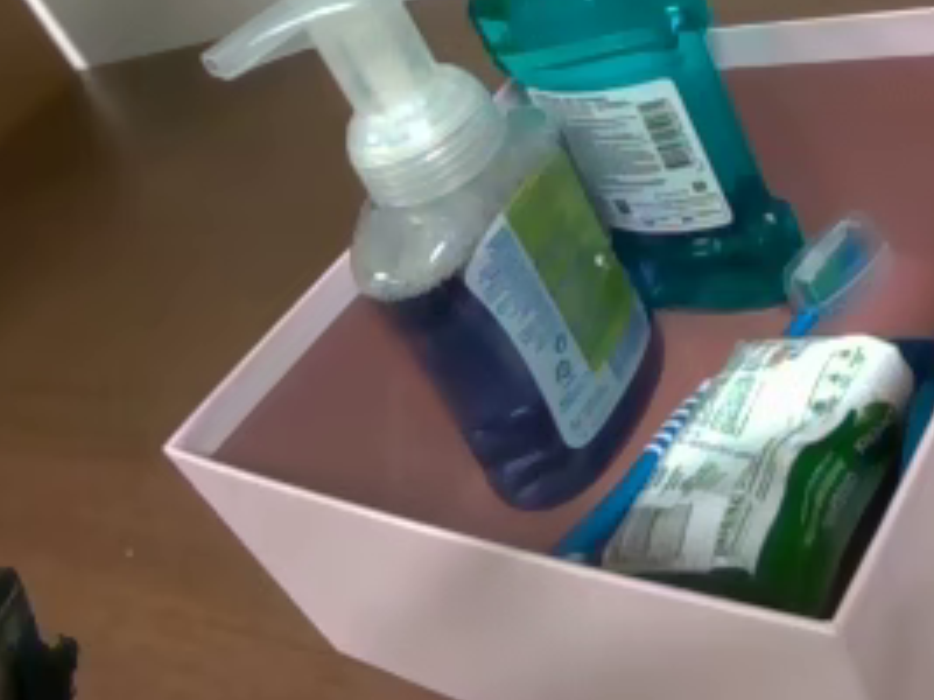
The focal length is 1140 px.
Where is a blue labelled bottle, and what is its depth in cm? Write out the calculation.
Pixel: (589, 12)
Endpoints: (547, 107), (707, 27)
Size in the image = sqrt((707 - 547)^2 + (107 - 27)^2) = 179 px
Real size: about 5.5 cm
Depth = focal length * real size / size in the image = 1140 * 5.5 / 179 = 35.0 cm
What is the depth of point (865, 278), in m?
0.37
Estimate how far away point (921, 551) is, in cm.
19.3
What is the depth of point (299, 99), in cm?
75.0
